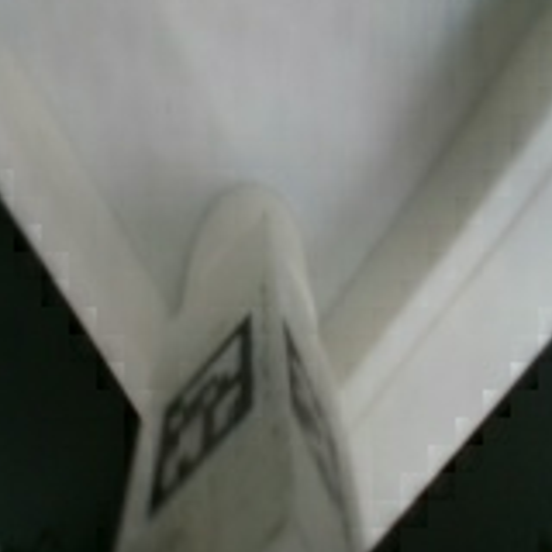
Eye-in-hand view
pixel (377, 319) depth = 5.4 inches.
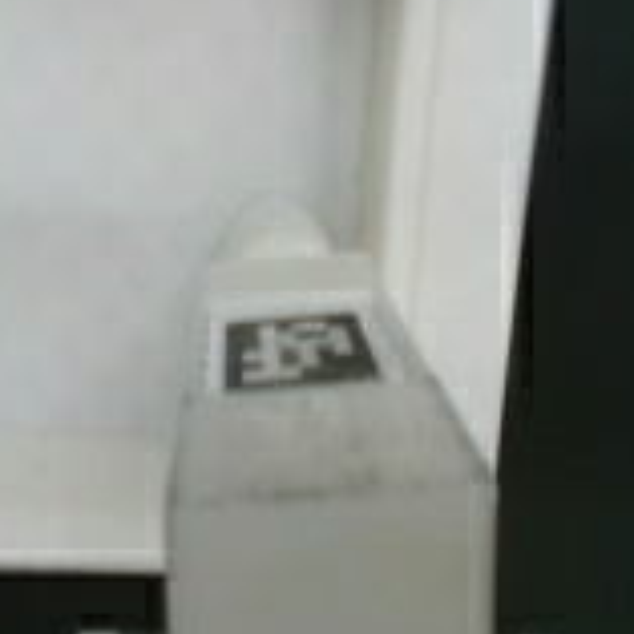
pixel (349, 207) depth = 6.0 inches.
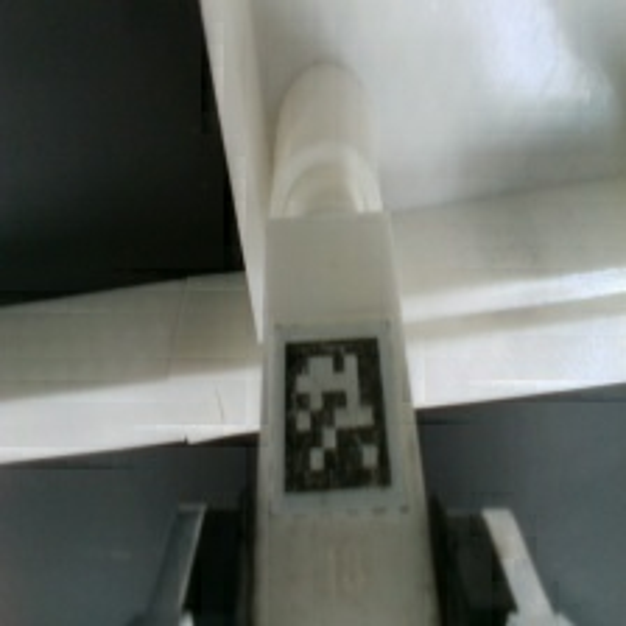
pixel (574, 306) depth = 5.6 inches.
